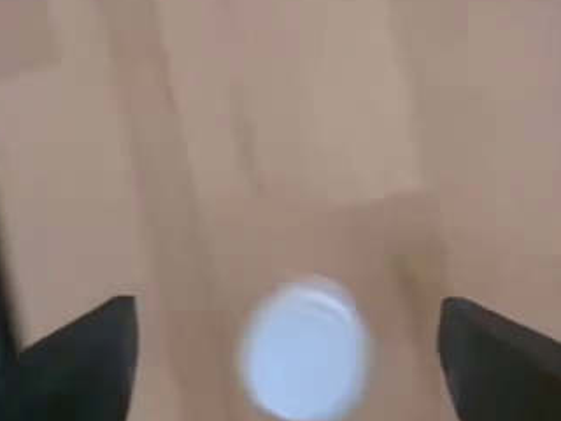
Query: Guess how far the white cap located at <300, 349> is from the lens. (in inches)
Result: Approx. 7.3 inches.
Query: in the picture how much farther away point <49, 134> is than point <468, 372>
(in inches)
Result: Approx. 6.3 inches.
Query: What's the z-distance of point <488, 271> from the camera in inches?
Result: Approx. 9.6 inches.
